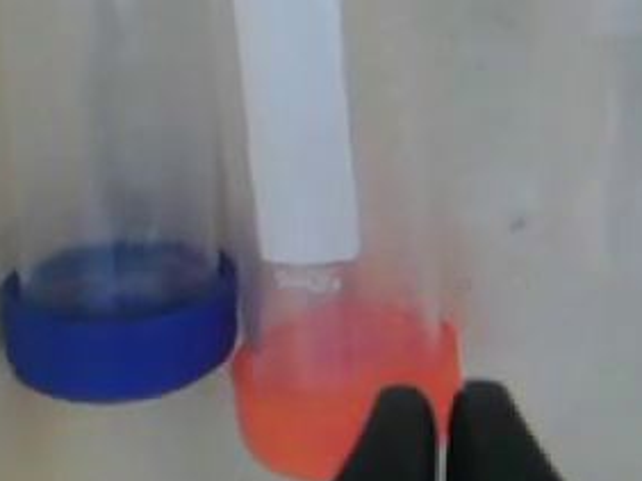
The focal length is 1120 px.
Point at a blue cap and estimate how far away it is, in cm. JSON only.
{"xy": [126, 320], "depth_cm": 16.2}
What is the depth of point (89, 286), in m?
0.170
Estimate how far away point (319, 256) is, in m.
0.156
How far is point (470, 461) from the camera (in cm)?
9.8
